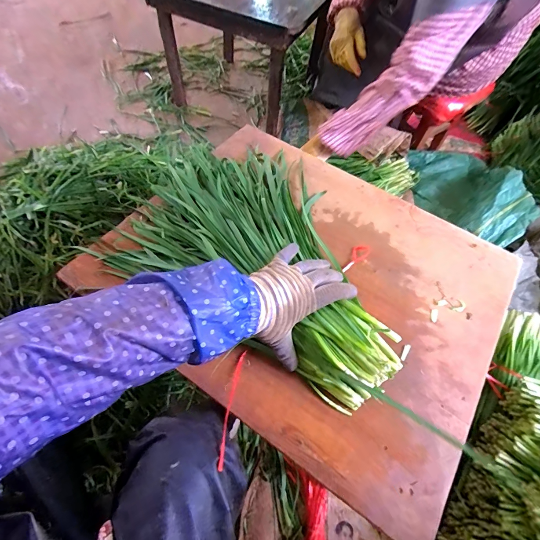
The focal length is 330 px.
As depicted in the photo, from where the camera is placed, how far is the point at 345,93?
1.011 m

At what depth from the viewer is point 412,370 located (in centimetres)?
44.3

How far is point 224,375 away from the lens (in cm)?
42.8

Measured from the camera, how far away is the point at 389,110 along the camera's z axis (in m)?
0.779

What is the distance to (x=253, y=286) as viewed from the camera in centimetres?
36.6

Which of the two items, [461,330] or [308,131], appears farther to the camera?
[308,131]

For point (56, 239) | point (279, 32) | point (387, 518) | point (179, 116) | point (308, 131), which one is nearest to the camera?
point (387, 518)

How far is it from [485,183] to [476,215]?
13.1 cm

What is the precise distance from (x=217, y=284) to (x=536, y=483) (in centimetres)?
63.5

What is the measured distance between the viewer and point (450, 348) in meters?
0.466

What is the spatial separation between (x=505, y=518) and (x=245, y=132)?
2.742 feet

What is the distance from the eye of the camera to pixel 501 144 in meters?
1.187

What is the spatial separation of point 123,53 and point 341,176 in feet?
4.230

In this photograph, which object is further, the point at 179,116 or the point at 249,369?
the point at 179,116

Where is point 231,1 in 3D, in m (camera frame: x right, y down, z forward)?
(-0.112, -0.784, 0.953)

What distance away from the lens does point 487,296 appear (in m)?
0.504

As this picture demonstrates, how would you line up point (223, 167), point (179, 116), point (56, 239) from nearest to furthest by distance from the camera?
point (223, 167)
point (56, 239)
point (179, 116)

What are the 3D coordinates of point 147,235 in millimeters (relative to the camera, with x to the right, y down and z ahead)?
(-187, -52, 499)

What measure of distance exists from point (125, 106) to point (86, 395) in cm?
129.3

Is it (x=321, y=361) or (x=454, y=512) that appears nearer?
(x=321, y=361)

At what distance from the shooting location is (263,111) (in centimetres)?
129.8

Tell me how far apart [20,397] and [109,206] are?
649 millimetres

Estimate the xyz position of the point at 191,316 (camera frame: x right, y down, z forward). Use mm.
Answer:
(-72, 43, 300)
